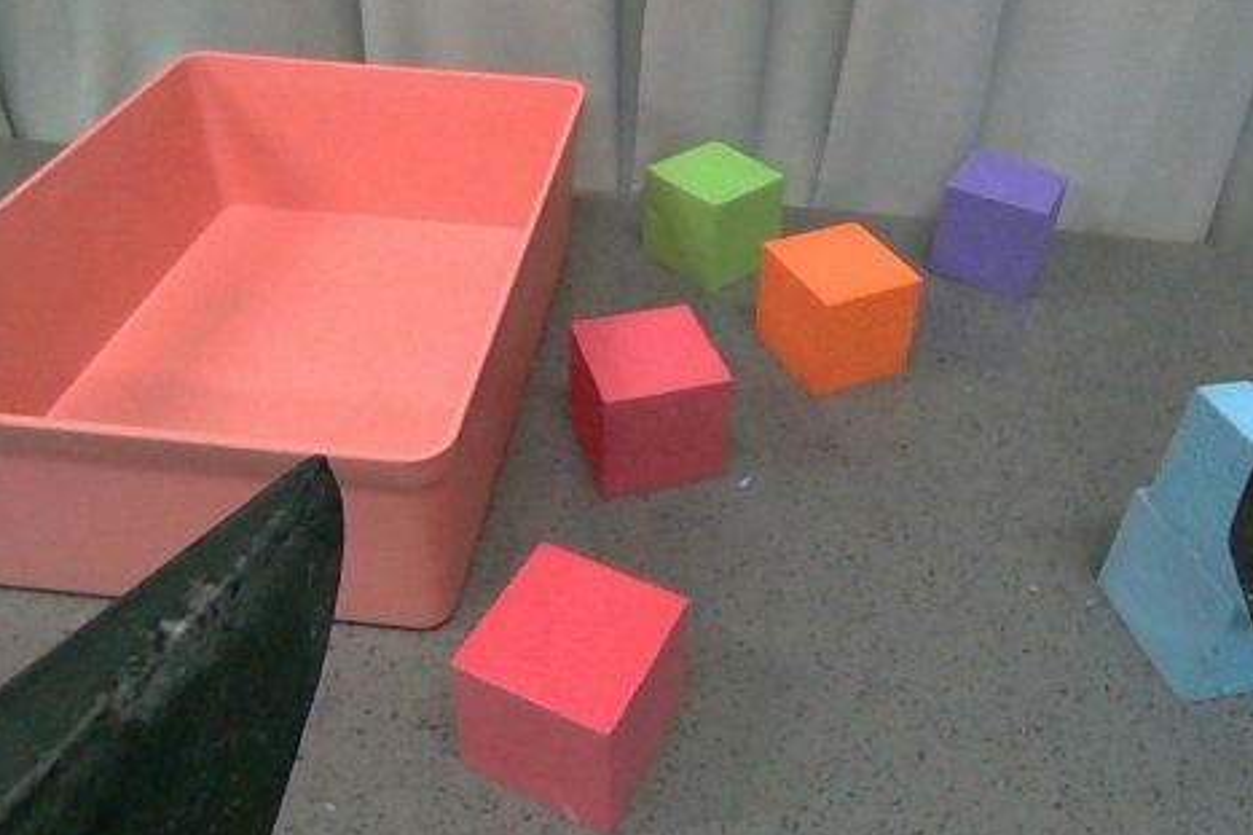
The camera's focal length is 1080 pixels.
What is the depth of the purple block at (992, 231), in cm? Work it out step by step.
Real size ≈ 8.2 cm
Edge pixels: (975, 286), (1016, 158)
Size in pixels = √((1016 - 975)² + (286 - 158)²) = 134 px
Distance from the camera = focal length · real size / size in pixels = 1080 · 8.2 / 134 = 66.1 cm
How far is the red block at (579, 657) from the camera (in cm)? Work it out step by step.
Real size ≈ 8.0 cm
Edge pixels: (512, 789), (621, 576)
Size in pixels = √((621 - 512)² + (789 - 576)²) = 239 px
Distance from the camera = focal length · real size / size in pixels = 1080 · 8.0 / 239 = 36.2 cm
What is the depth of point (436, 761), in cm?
37.7
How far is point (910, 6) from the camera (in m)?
0.630
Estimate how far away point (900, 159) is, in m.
0.694
